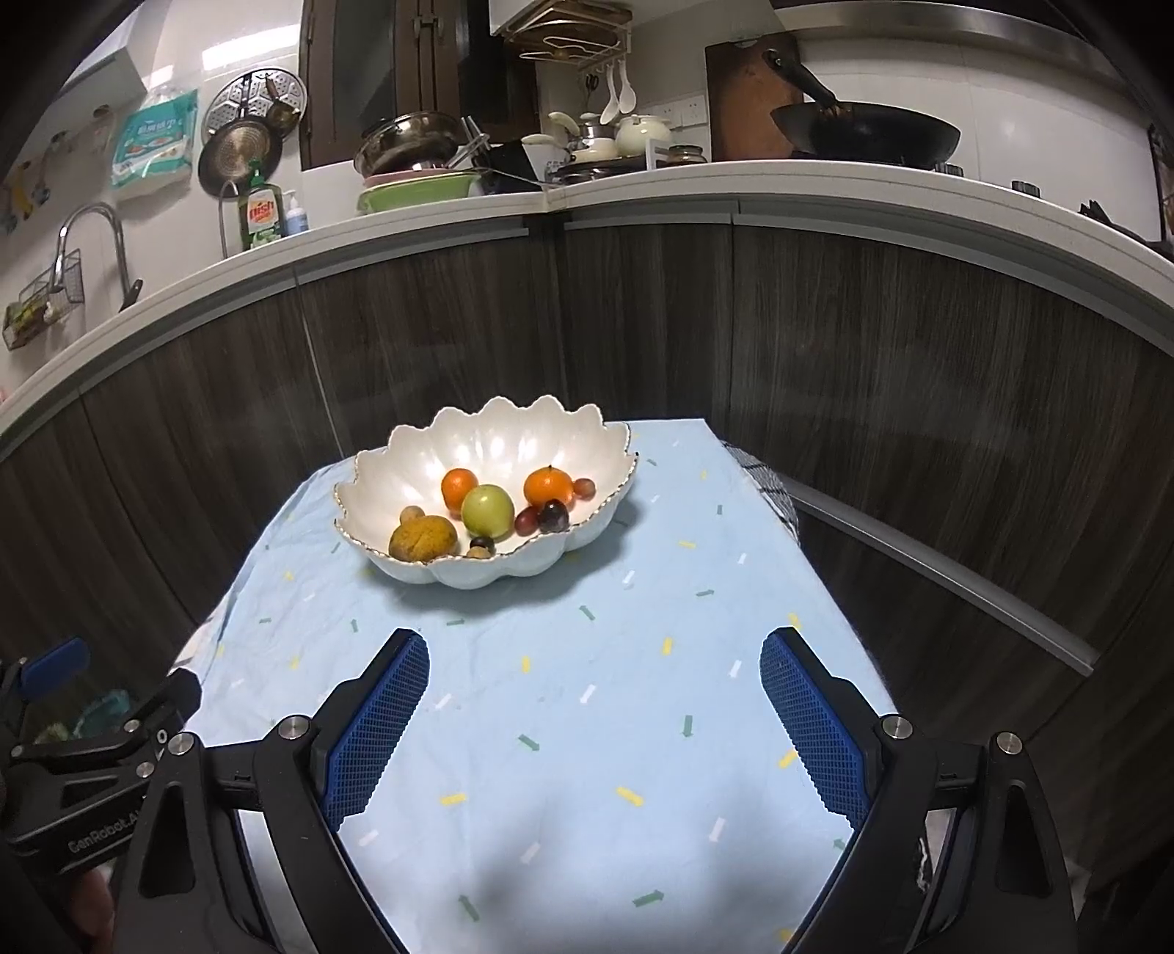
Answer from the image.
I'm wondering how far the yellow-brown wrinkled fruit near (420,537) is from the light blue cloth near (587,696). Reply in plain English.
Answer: Best guess: 18.2 cm.
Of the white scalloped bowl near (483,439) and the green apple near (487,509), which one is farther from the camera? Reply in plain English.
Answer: The white scalloped bowl is more distant.
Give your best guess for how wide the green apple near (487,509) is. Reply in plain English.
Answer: That'd be about 4.7 cm.
